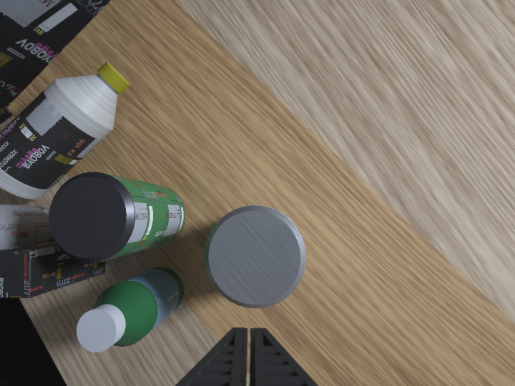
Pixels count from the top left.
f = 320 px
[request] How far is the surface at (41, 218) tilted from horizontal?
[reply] 90°.
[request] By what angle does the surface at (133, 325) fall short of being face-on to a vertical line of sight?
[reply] 61°.
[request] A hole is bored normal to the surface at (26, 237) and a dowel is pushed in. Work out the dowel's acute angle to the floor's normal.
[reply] 90°.
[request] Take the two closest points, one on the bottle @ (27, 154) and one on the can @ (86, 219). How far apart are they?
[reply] 6.0 centimetres.
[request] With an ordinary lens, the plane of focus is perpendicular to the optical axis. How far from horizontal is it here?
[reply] 6°.
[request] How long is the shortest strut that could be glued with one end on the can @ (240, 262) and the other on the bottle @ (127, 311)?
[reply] 6.1 centimetres.
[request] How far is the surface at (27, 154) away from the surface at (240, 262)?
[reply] 23.2 centimetres.
